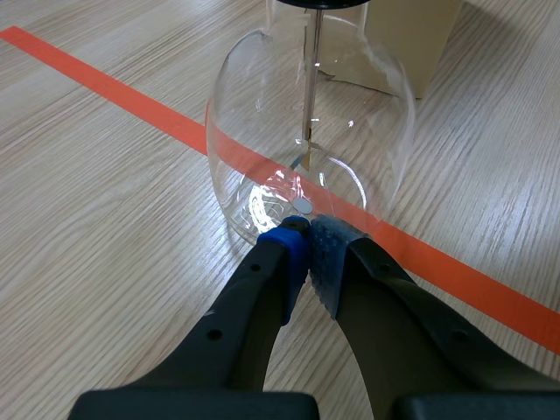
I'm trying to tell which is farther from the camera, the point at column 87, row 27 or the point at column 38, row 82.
the point at column 87, row 27

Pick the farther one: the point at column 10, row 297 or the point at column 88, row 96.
the point at column 88, row 96

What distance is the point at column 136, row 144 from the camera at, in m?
0.230m

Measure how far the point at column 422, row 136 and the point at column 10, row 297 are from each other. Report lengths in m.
0.256m

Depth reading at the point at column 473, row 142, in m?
0.225m

